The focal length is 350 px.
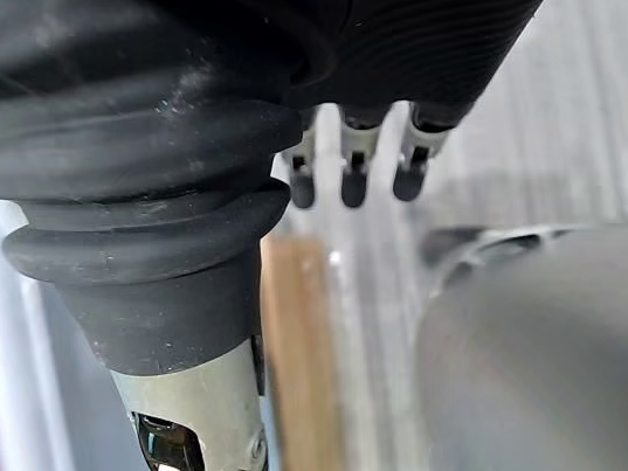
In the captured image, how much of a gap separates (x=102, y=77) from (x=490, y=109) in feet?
1.94

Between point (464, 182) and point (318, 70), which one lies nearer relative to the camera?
point (318, 70)

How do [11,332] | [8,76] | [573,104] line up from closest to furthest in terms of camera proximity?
1. [8,76]
2. [11,332]
3. [573,104]

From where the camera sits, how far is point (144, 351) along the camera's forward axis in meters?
0.06

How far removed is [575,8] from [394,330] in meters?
0.53

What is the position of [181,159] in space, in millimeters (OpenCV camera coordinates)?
(-18, -10, 48)

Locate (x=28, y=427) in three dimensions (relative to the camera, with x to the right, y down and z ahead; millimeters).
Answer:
(-177, 119, 207)

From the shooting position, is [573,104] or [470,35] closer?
[470,35]

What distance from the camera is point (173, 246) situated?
55 millimetres

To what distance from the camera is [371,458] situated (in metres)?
0.59

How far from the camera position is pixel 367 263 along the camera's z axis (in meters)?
0.58

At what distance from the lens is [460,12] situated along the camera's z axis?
2.43 inches

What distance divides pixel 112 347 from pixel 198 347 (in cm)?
1.6

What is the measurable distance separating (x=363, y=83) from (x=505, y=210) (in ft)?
1.69

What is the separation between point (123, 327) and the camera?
0.199 feet

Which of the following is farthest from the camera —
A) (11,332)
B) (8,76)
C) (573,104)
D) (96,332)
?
(573,104)

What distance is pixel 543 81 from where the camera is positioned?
1.698 ft

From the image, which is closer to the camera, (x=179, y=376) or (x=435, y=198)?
(x=179, y=376)

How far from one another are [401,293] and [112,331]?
0.54 metres

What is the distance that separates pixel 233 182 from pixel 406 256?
1.741ft

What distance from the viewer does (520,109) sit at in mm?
523

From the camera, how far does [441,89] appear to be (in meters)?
0.09

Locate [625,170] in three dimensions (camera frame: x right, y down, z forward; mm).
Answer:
(423, -89, 490)
